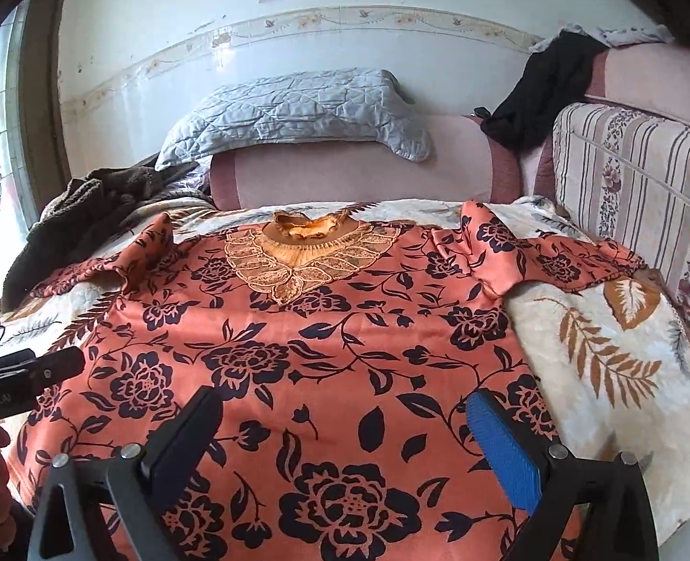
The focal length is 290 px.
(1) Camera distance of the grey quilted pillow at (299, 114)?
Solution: 53.8 cm
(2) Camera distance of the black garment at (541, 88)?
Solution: 50.0 cm
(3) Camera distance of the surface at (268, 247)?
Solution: 43.1 cm
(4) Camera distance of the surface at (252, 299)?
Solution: 32.0 cm
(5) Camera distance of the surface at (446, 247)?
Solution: 39.4 cm
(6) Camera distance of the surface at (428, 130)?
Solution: 61.5 cm
